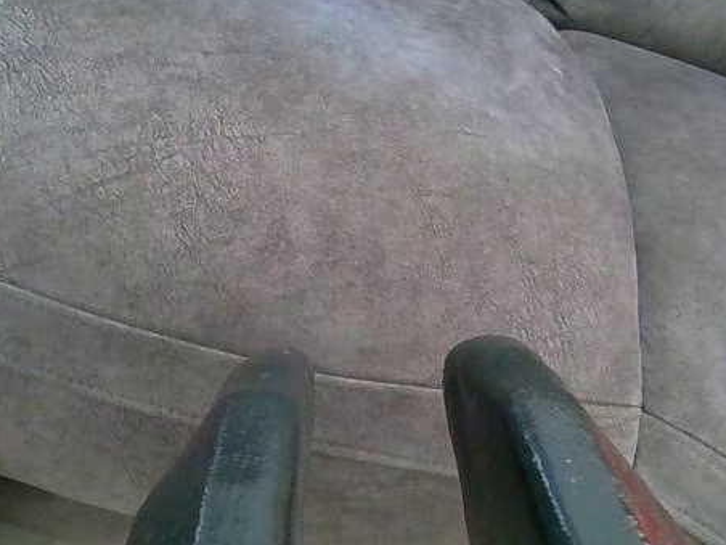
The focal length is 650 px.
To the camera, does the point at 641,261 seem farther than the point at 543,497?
Yes

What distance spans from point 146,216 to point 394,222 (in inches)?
4.21

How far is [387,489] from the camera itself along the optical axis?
304 millimetres

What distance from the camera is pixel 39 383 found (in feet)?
0.895

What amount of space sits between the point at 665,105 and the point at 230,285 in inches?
15.68

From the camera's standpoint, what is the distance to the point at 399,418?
0.286m

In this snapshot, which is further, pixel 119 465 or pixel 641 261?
pixel 641 261

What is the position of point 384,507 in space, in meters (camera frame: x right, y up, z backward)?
(0.010, -0.115, -0.312)

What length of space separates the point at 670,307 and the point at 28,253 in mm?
312

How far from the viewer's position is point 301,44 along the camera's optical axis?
0.330 metres

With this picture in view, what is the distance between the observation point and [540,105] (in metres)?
0.396

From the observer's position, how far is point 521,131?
364mm

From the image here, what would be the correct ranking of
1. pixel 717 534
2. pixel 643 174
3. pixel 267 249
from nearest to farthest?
pixel 267 249 < pixel 717 534 < pixel 643 174

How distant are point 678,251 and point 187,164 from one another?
10.86 inches

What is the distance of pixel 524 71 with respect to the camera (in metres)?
0.421

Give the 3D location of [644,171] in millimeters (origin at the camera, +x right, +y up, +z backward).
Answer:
(180, 65, -426)

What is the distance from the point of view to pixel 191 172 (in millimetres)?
269

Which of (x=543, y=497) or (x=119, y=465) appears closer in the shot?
(x=543, y=497)

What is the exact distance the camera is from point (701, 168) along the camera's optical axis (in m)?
0.441

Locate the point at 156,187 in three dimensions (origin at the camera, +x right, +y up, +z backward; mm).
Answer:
(-85, 35, -262)

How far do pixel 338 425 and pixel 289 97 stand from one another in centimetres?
15.2

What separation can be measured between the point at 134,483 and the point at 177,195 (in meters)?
0.151

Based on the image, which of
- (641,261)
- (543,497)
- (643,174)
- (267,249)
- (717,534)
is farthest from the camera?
(643,174)
